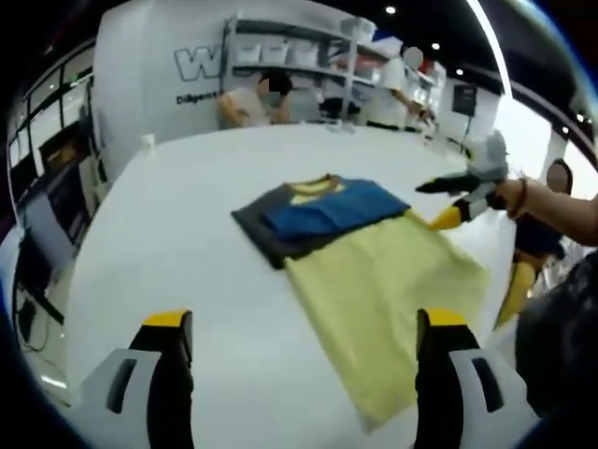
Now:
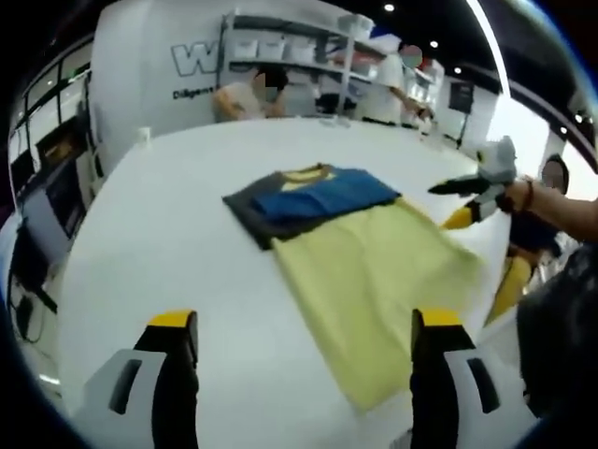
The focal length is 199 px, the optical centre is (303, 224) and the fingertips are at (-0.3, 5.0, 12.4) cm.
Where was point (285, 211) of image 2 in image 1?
[296, 228]
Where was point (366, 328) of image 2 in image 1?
[378, 344]
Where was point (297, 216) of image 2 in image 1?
[309, 233]
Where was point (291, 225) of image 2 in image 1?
[302, 243]
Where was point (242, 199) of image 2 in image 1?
[251, 214]
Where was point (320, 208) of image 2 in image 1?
[330, 223]
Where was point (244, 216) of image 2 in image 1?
[254, 232]
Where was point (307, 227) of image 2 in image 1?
[319, 244]
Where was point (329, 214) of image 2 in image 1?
[339, 230]
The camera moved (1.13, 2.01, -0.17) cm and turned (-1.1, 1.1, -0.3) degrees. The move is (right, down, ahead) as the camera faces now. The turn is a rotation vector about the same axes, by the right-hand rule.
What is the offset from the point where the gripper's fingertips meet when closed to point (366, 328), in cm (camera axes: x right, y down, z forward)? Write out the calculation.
In image 1: (378, 344)
Lens distortion: too large to triangulate
Depth ≈ 19.2 cm
Right of the camera ≈ 7.1 cm
Down from the camera ≈ 11.6 cm
Offset = (right, down, depth) - fingertips = (7.1, 11.6, 19.2) - (-0.3, 5.0, 12.4) = (7.4, 6.6, 6.8) cm
Between the fingers? no
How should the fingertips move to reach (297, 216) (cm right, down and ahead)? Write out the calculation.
In image 1: (309, 233)
Lens distortion: small
Without the rotation = (309, 233) rotated by (1.1, -1.1, 0.3) degrees = (305, 229)
Parallax in y = 229 - 216 = 13 px
Pixels from centre = 229 - 224 = 5 px
Depth = (focal length × move down - pixels from centre × move ahead) / parallax = (199 × 2.01 - 5 × (-0.17)) / 13 = (399.99 - (-0.85)) / 13 = 400.84 / 13 = 30.8 cm
Right of the camera = (x - centre x) × depth / focal length = (297 - 303) × 30.8 / 199 = -0.9 cm
Down from the camera = (y - centre y) × depth / focal length = (216 - 224) × 30.8 / 199 = -1.2 cm
Offset = (right, down, depth) - fingertips = (-0.9, -1.2, 30.8) - (-0.3, 5.0, 12.4) = (-0.6, -6.2, 18.4) cm
Between the fingers? no
